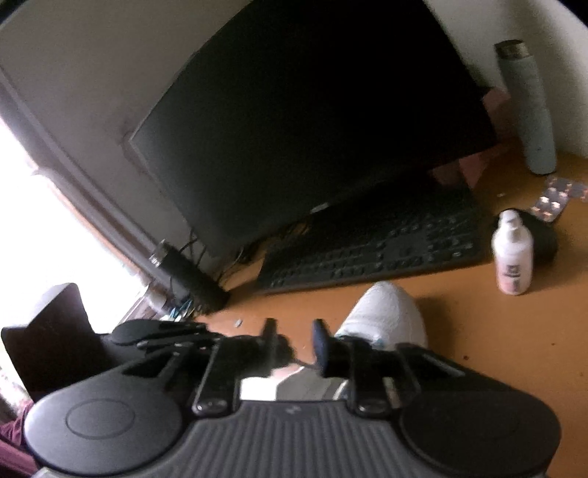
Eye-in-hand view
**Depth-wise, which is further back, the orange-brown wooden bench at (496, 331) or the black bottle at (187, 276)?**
black bottle

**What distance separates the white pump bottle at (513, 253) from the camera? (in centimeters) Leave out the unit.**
20.3

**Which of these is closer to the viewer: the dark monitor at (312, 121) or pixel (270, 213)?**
dark monitor at (312, 121)

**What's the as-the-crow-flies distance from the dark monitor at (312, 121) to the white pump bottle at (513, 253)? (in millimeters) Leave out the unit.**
280

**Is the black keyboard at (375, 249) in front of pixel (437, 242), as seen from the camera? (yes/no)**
No

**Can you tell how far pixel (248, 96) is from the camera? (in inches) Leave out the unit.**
12.8

